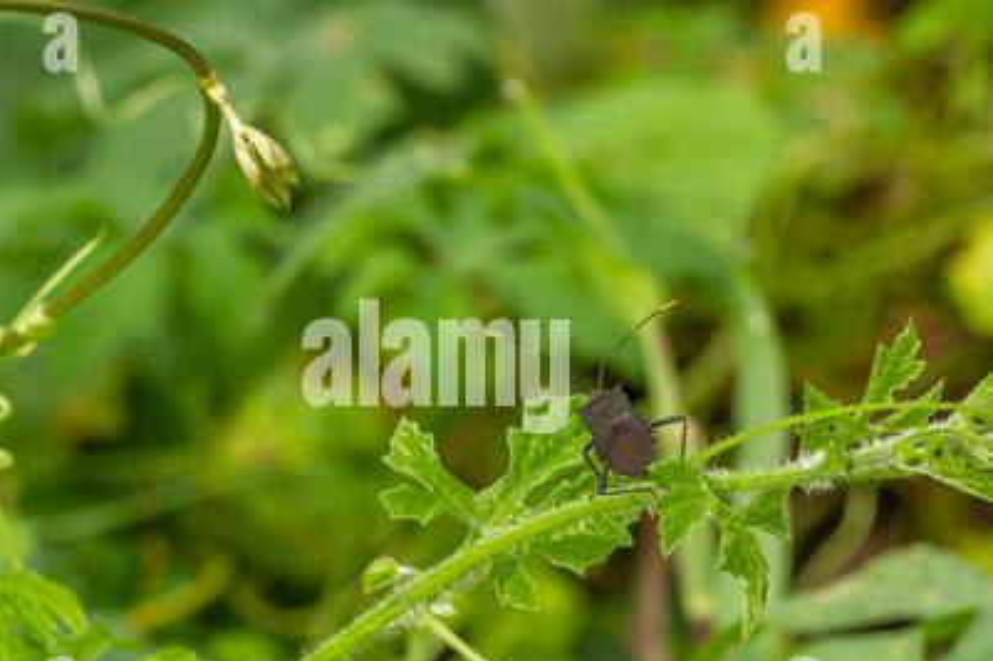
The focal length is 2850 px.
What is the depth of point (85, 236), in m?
0.789
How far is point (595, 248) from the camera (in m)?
0.731
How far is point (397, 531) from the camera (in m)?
0.793
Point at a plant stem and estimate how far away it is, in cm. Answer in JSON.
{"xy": [516, 538], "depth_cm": 43.2}
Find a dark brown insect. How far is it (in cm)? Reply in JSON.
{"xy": [622, 427], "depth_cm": 43.1}
